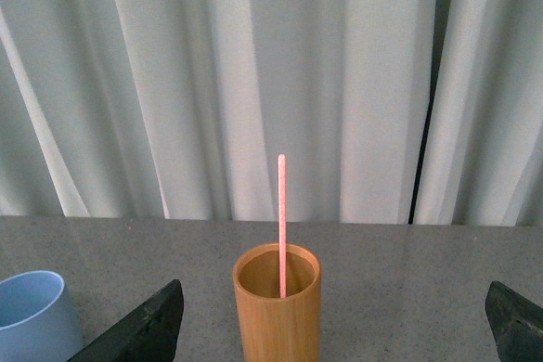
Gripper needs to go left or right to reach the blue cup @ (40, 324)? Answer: left
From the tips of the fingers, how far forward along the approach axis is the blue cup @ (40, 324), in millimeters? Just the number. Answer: 157
